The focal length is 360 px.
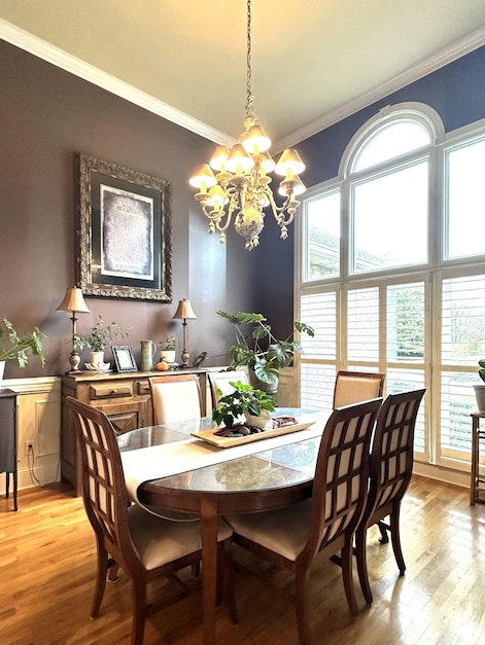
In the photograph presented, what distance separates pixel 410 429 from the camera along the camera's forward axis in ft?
6.53

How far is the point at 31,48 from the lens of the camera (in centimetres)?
308

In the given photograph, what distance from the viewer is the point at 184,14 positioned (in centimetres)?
294

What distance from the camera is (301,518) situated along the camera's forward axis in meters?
1.57

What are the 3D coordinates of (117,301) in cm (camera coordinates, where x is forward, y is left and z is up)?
(355, 127, 20)

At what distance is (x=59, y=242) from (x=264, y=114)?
275cm

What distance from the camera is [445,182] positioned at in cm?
356

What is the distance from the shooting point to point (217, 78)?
12.1 feet

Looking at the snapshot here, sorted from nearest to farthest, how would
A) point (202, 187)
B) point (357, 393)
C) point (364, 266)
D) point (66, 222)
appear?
1. point (202, 187)
2. point (357, 393)
3. point (66, 222)
4. point (364, 266)

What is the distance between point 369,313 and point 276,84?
8.25 ft

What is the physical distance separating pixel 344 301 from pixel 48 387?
3.16m

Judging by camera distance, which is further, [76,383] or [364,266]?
[364,266]

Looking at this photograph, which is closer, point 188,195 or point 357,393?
point 357,393

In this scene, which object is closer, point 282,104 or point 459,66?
point 459,66

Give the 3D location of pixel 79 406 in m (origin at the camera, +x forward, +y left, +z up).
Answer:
(1.44, 0.68, -0.36)

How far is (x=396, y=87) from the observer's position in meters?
3.88

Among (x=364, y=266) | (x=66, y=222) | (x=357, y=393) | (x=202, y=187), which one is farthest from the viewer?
(x=364, y=266)

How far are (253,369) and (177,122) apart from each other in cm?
297

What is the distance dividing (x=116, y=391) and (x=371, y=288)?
9.10 ft

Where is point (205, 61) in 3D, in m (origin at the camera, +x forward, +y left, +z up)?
(3.44, 0.36, 2.39)

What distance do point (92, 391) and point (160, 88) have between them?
3096mm

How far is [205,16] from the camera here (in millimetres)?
2970

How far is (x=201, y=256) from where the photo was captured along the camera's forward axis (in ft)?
14.4
